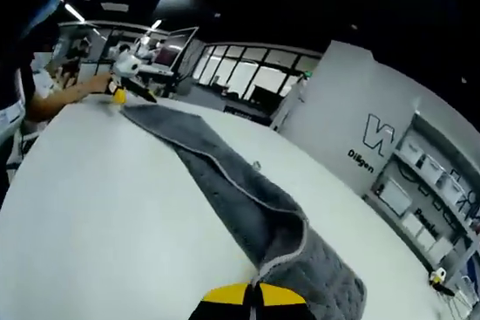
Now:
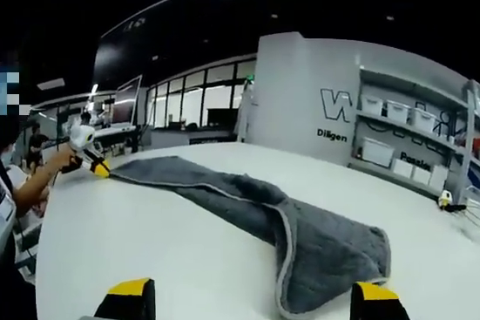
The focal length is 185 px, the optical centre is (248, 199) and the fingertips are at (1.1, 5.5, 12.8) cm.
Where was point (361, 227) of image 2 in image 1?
[348, 272]
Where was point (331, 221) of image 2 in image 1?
[321, 252]
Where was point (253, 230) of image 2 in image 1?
[231, 226]
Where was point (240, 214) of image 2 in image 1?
[228, 204]
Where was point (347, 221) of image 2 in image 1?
[336, 259]
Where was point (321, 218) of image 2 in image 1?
[313, 244]
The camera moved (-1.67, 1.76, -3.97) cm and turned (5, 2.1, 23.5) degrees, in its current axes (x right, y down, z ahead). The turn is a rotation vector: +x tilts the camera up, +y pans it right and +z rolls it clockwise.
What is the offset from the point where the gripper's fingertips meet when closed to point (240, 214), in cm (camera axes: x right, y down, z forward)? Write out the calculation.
Same point in image 1: (228, 204)
Lens distortion: small
Without the rotation = (228, 204) rotated by (-5, -2.1, -23.5) degrees = (228, 229)
Disparity in y = 229 - 214 = 15 px
Pixels from centre = 229 - 199 = 30 px
Depth = (focal length * move down - pixels from centre * move ahead) / disparity = (185 * 1.76 - 30 * (-3.97)) / 15 = (325.6 - (-119.1)) / 15 = 444.7 / 15 = 29.6 cm
Right of the camera = (x - centre x) * depth / focal length = (240 - 248) * 29.6 / 185 = -1.3 cm
Down from the camera = (y - centre y) * depth / focal length = (214 - 199) * 29.6 / 185 = 2.4 cm
Offset = (right, down, depth) - fingertips = (-1.3, 2.4, 29.6) - (1.1, 5.5, 12.8) = (-2.4, -3.1, 16.8) cm
If I closed now, would that point be between the fingertips? no
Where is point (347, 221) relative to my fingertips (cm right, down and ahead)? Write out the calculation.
Same point in image 1: (336, 259)
Lens distortion: large, but it has little effect on this depth
Without the rotation = (336, 259) rotated by (-5, -2.1, -23.5) degrees = (350, 236)
Disparity in y = 236 - 221 = 15 px
Pixels from centre = 236 - 199 = 37 px
Depth = (focal length * move down - pixels from centre * move ahead) / disparity = (185 * 1.76 - 37 * (-3.97)) / 15 = (325.6 - (-146.89)) / 15 = 472.49 / 15 = 31.5 cm
Right of the camera ≈ 18.7 cm
Down from the camera ≈ 4.0 cm
Offset = (right, down, depth) - fingertips = (18.7, 4.0, 31.5) - (1.1, 5.5, 12.8) = (17.6, -1.5, 18.7) cm
If I closed now, would that point be between the fingertips? no
